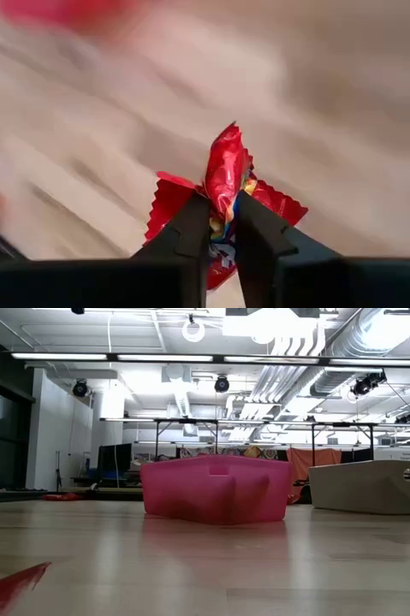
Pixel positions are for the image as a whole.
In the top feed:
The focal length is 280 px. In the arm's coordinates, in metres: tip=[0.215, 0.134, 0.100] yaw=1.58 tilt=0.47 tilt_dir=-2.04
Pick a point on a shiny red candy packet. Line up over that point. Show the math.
Shiny red candy packet: at (227, 175)
Where the gripper would land: (272, 157)
Error right in the image ≈ 0.007 m, after correcting for the viewing angle (in raw pixels, the point is left of the landing spot)
Error up in the image ≈ 0.015 m, after correcting for the viewing angle (in raw pixels, the point is below the landing spot)
Image right, in the arm's axes = (cos(yaw), sin(yaw)) = (cos(1.58), sin(1.58)) = (-0.009, 1.000)
Image up, in the arm's axes = (-sin(yaw), cos(yaw)) = (-1.000, -0.009)
Move = error right × image right + error up × image up = 0.007 × (-0.009, 1.000) + 0.015 × (-1.000, -0.009) = (-0.015, 0.007) m
Target = tip + move = (0.215, 0.134) + (-0.015, 0.007) = (0.200, 0.141) m
Length of the move = √((-0.015)² + 0.007²) = 0.017 m
Lined up before moving (within 0.02 m)? 0.017 < 0.02, so yes
